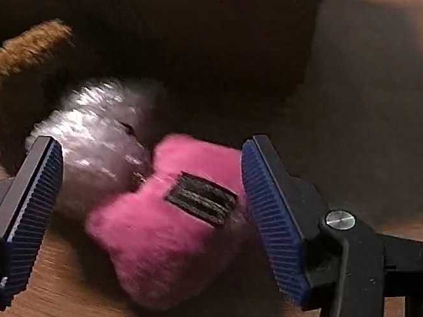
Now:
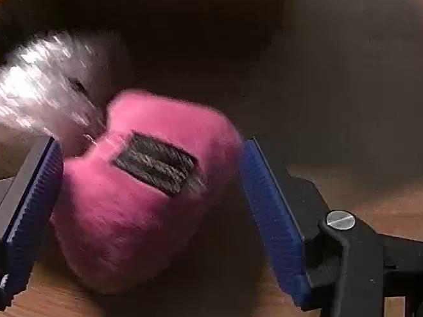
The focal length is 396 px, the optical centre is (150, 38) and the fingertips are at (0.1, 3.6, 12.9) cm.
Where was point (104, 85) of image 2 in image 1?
[151, 129]
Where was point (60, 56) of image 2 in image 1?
[112, 101]
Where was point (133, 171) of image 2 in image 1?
[184, 205]
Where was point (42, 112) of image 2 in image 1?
[100, 153]
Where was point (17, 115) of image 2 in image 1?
[75, 154]
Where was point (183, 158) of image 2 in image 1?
[226, 195]
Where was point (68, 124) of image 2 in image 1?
[122, 164]
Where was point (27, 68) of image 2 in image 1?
[84, 112]
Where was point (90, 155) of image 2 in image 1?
[143, 191]
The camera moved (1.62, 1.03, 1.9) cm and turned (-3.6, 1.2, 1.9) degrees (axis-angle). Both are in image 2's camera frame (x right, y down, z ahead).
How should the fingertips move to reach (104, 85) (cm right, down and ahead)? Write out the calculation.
Match in image 1: (151, 129)
Lens distortion: small
Without the rotation = (151, 129) rotated by (3.6, -1.2, -1.9) degrees = (145, 103)
Shift in x = 145 − 104 = 41 px
Pixels from centre = 145 − 150 = -5 px
Depth = (focal length × move right − pixels from centre × move ahead) / shift = (396 × 1.62 − (-5) × 1.9) / 41 = (641.52 − (-9.5)) / 41 = 651.02 / 41 = 15.9 cm
Right of the camera = (x − centre x) × depth / focal length = (104 − 150) × 15.9 / 396 = -1.8 cm
Down from the camera = (y − centre y) × depth / focal length = (85 − 38) × 15.9 / 396 = 1.9 cm
From the fingertips = (right, down, depth) − fingertips = (-1.8, 1.9, 15.9) − (0.1, 3.6, 12.9) = (-1.9, -1.7, 3.0) cm
Would the fingertips close on that exact spot? no
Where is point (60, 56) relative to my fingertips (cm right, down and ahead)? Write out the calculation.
Match in image 1: (112, 101)
Lens distortion: small
Without the rotation = (112, 101) rotated by (3.6, -1.2, -1.9) degrees = (106, 77)
Shift in x = 106 − 60 = 46 px
Pixels from centre = 106 − 150 = -44 px
Depth = (focal length × move right − pixels from centre × move ahead) / shift = (396 × 1.62 − (-44) × 1.9) / 46 = (641.52 − (-83.6)) / 46 = 725.12 / 46 = 15.8 cm
Right of the camera = (x − centre x) × depth / focal length = (60 − 150) × 15.8 / 396 = -3.6 cm
Down from the camera = (y − centre y) × depth / focal length = (56 − 38) × 15.8 / 396 = 0.7 cm
From the fingertips = (right, down, depth) − fingertips = (-3.6, 0.7, 15.8) − (0.1, 3.6, 12.9) = (-3.7, -2.9, 2.9) cm
Would the fingertips close on that exact spot? no
